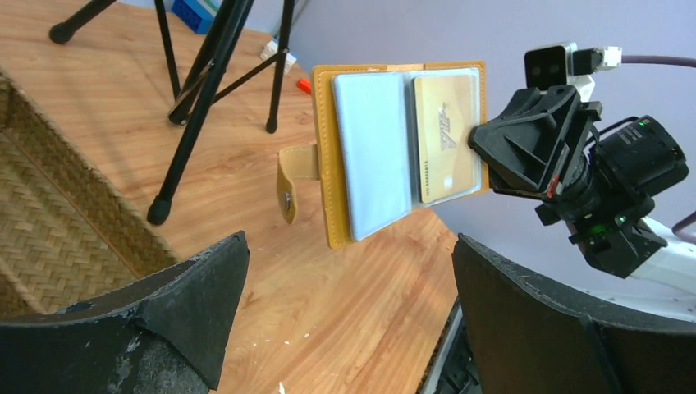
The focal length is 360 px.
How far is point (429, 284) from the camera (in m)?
0.583
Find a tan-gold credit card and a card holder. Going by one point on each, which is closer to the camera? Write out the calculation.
Tan-gold credit card: at (446, 98), depth ≈ 24.7 cm
Card holder: at (361, 159), depth ≈ 20.6 cm
Depths: 20.6 < 24.7
Answer: card holder
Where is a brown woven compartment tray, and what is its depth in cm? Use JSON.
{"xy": [80, 245], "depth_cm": 29.0}
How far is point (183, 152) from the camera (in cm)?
32.9
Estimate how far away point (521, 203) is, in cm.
73.1
